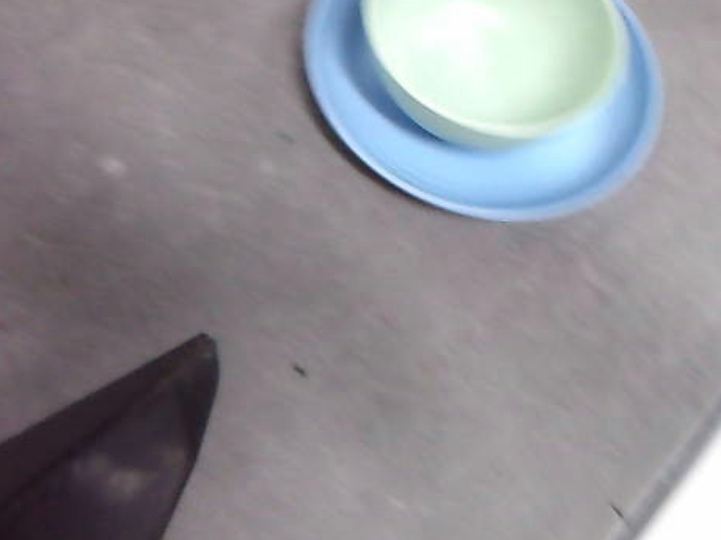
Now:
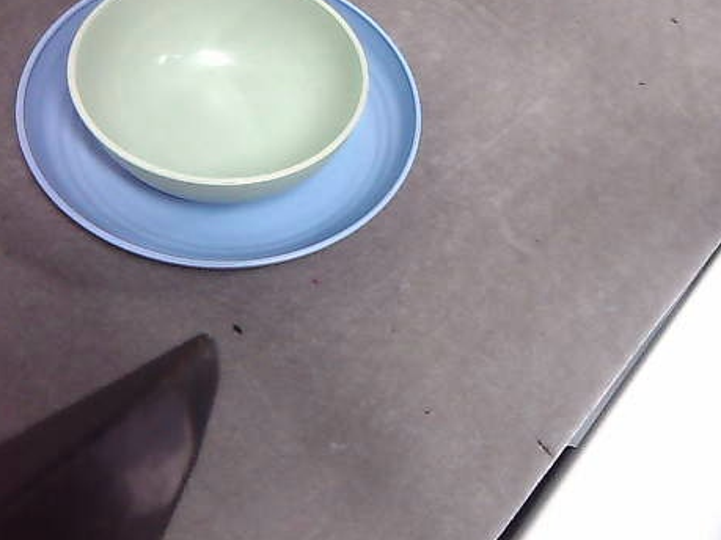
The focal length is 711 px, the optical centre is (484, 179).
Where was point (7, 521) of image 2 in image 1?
on the gripper
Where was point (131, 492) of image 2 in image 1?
on the gripper
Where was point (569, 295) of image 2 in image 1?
[654, 345]
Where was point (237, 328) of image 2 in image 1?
[304, 373]
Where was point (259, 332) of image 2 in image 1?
[326, 377]
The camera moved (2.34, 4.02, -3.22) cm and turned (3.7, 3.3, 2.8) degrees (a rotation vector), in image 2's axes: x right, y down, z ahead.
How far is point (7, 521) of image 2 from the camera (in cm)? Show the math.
Same point in image 1: it moves with the camera, so can't triangulate
Depth ≈ 7.5 cm
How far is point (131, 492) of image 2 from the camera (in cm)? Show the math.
Same point in image 1: it moves with the camera, so can't triangulate
Depth ≈ 9.7 cm
